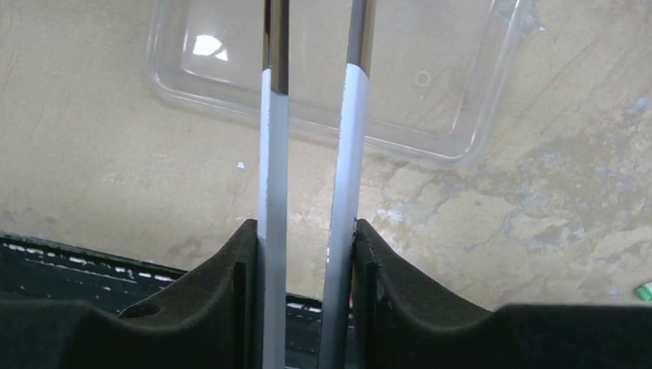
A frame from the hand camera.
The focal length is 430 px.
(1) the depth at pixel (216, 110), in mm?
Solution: The depth is 319 mm.
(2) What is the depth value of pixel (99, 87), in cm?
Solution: Approximately 31.4 cm.
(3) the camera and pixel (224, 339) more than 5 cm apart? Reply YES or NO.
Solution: YES
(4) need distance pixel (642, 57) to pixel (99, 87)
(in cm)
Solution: I'd say 39.7 cm.
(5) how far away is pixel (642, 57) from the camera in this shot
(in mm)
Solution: Estimated at 314 mm.
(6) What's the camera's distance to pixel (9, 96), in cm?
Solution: It's about 31.4 cm away.
